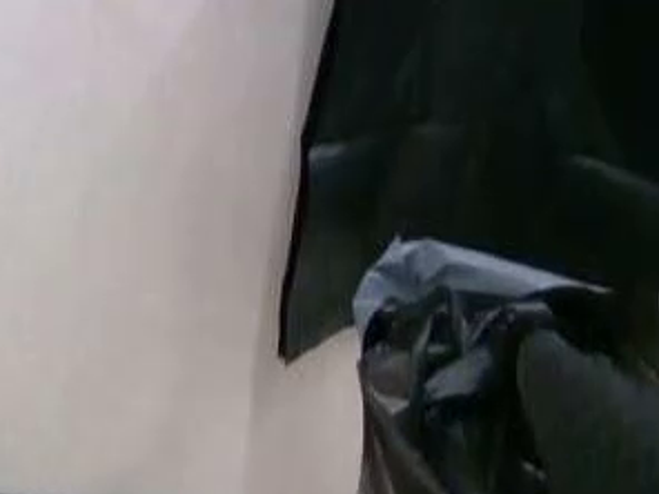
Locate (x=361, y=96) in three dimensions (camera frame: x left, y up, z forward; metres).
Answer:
(-0.018, 0.066, 0.450)

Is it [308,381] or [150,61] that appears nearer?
[150,61]

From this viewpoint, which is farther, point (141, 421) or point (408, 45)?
point (141, 421)

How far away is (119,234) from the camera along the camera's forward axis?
50.5cm

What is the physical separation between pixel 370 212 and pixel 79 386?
0.24 metres

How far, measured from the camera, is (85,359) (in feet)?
1.73

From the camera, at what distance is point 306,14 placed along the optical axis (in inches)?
19.44

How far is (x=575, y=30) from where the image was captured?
1.667 ft

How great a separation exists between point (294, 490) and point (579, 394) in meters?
0.52

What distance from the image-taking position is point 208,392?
0.56 m

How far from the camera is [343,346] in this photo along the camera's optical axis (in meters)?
0.58

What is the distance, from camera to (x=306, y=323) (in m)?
0.49

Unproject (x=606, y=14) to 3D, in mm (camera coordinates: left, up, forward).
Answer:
(-166, 105, 502)

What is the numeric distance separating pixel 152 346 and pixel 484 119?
263mm

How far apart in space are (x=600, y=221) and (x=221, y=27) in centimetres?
27.3

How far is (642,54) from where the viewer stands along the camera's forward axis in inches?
19.73

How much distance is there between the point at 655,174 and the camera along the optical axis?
20.39 inches

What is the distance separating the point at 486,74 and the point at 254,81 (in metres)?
0.15

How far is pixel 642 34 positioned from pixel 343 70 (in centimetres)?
19.1

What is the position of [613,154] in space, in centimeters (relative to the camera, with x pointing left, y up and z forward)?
(-18.1, 4.3, 52.6)
